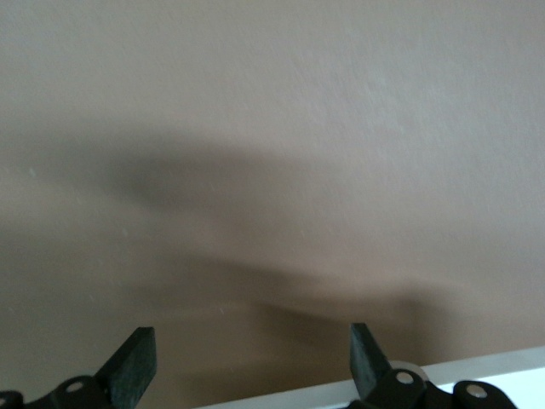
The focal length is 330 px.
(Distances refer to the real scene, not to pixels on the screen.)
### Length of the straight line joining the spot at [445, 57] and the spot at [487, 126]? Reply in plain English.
Somewhere around 0.046 meters.

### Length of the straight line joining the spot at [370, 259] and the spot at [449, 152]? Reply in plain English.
Somewhere around 0.079 meters.

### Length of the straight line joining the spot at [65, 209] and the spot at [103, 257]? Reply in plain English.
Somewhere around 0.038 meters.

